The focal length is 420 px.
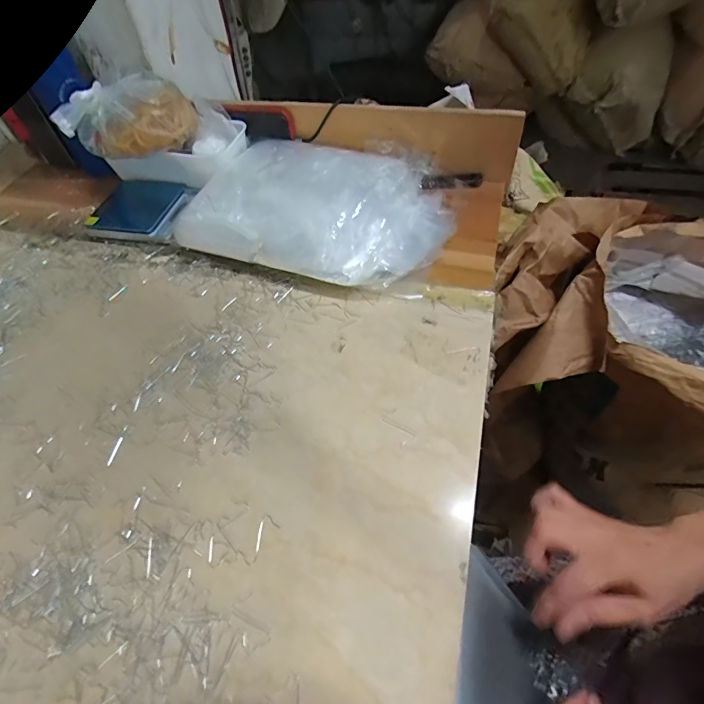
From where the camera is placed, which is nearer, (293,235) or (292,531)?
(292,531)

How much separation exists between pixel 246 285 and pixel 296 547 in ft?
0.930

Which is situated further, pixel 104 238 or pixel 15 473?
pixel 104 238

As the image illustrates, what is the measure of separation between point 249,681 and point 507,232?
2.097 ft

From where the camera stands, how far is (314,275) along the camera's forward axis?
44.4 centimetres

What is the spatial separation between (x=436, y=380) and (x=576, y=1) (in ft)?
4.634

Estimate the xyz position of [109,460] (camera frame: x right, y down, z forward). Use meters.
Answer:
(-0.209, 0.094, 0.358)

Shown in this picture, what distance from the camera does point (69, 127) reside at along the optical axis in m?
0.488

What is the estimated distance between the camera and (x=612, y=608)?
28.7 centimetres

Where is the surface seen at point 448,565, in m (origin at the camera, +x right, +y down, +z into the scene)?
(0.068, 0.151, 0.294)

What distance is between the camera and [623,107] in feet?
4.117

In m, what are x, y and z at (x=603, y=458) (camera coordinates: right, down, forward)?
(0.389, 0.165, 0.643)

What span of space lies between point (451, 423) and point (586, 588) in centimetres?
14.6

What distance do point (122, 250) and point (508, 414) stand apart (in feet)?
2.178

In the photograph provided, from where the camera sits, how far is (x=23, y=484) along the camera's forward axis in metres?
0.352

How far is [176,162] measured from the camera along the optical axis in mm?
543

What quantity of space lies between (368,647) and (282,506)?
0.111 m

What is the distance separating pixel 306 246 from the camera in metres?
0.442

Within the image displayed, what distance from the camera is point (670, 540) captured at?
1.015ft

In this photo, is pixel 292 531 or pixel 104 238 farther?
pixel 104 238

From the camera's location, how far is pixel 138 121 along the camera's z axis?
19.22 inches

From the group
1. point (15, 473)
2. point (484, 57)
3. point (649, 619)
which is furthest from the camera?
point (484, 57)

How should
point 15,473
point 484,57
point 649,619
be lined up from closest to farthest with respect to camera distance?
point 649,619 → point 15,473 → point 484,57
